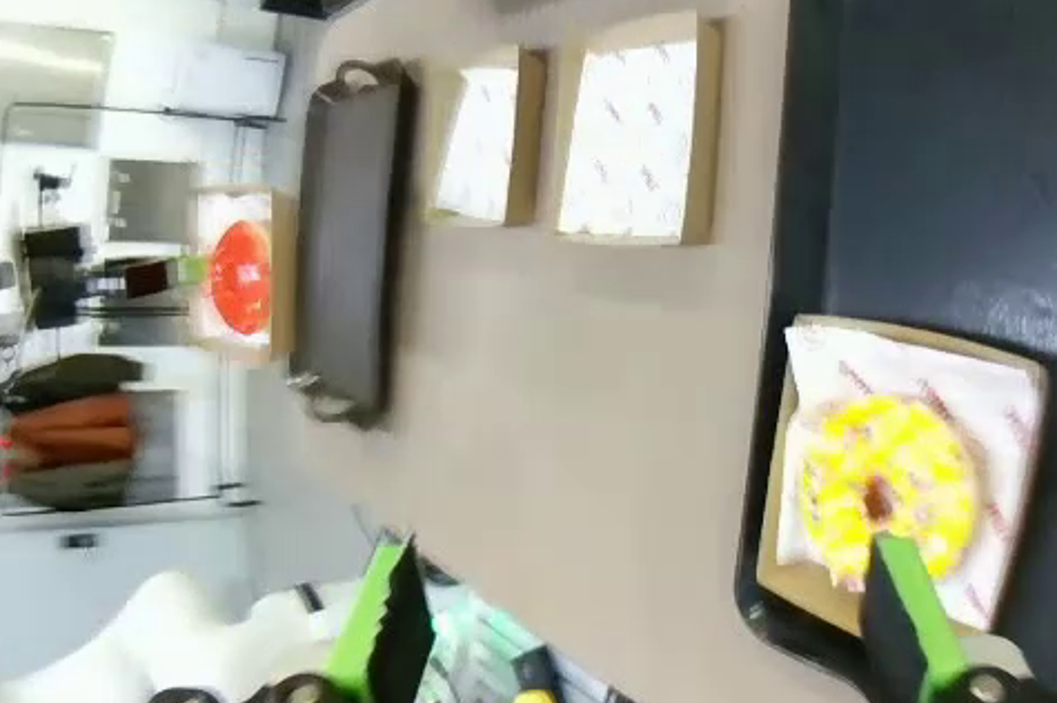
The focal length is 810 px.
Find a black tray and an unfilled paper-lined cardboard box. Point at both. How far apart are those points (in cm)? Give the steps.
Black tray: pixel (361, 121), depth ~ 88.1 cm
Unfilled paper-lined cardboard box: pixel (673, 27), depth ~ 49.0 cm
Offset across the image ~ 34.1 cm
Depth offset = 88.1 - 49.0 = 39.1 cm
Total distance = sqrt(offset across the image**2 + depth offset**2) = sqrt(34.1**2 + 39.1**2) = 51.9 cm
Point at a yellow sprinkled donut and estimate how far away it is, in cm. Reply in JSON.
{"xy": [884, 466], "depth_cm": 35.8}
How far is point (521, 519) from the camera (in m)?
0.638
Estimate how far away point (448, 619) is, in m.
0.968
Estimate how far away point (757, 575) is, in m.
0.412
